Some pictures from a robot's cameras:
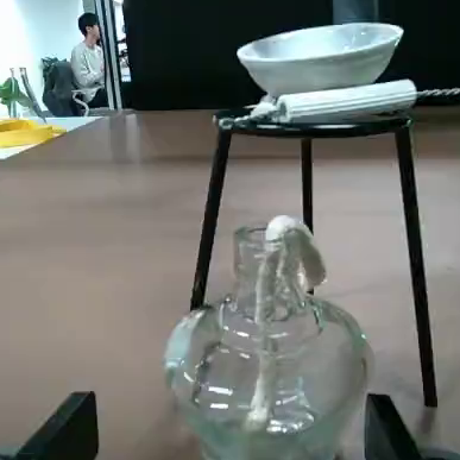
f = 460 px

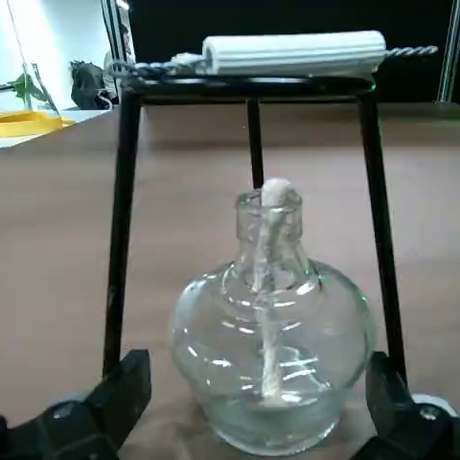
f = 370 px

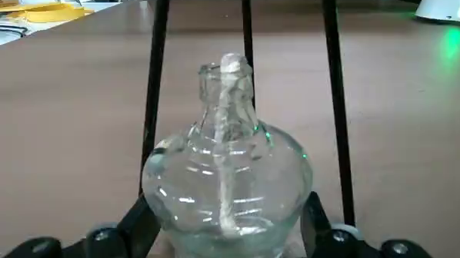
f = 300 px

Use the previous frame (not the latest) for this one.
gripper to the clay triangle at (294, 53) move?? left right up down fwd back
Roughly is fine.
Right: 1 centimetre, up: 11 centimetres, back: 4 centimetres.
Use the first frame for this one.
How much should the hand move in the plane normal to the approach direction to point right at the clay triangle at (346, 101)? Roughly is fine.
Right: 4 centimetres, up: 10 centimetres.
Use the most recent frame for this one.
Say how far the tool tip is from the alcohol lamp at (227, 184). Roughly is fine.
4 centimetres.
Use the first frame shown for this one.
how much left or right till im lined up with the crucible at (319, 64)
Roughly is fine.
Right: 3 centimetres.
